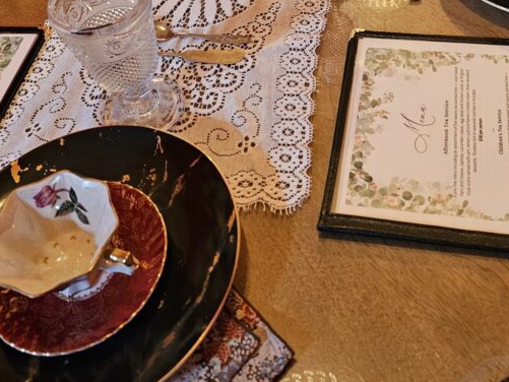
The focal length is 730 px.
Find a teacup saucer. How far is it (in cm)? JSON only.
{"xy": [99, 308], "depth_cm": 52.1}
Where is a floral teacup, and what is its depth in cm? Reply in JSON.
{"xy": [55, 239], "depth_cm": 56.1}
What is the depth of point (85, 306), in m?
0.524
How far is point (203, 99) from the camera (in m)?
0.675
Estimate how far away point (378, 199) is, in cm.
57.7
